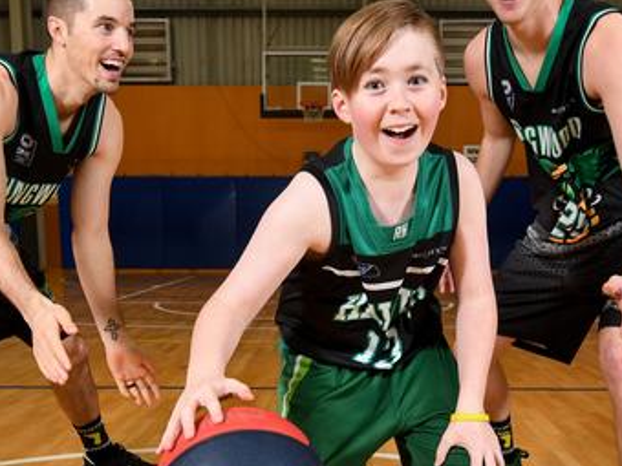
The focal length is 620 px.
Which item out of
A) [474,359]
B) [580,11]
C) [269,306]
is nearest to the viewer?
[474,359]

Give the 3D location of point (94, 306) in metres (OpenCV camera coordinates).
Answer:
(-0.79, 0.27, 2.43)

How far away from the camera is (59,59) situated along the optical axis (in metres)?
2.31

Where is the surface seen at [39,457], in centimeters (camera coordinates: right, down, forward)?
(-127, 107, 317)

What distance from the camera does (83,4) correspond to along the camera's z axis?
2199 millimetres

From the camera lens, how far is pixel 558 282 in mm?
2187

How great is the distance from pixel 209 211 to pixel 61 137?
1033 cm

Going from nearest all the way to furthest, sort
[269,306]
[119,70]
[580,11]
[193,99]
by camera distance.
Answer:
[580,11] < [119,70] < [269,306] < [193,99]

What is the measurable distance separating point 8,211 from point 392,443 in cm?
205

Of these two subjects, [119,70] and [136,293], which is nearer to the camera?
[119,70]

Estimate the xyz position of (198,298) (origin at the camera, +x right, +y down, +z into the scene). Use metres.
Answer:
(-1.51, 0.90, 8.82)

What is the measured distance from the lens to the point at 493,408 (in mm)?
2445

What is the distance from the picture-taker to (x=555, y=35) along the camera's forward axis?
1.94 meters

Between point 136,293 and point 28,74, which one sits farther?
point 136,293

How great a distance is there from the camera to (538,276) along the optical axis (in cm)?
224

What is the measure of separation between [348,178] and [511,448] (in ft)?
5.08

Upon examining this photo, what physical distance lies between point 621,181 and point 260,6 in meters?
11.6

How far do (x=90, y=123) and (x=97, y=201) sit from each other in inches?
12.0

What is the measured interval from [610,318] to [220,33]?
12074 mm

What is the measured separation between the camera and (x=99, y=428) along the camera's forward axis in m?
2.80

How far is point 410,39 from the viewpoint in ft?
4.69

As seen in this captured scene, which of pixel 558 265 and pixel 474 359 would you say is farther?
pixel 558 265

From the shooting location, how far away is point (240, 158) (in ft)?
42.3
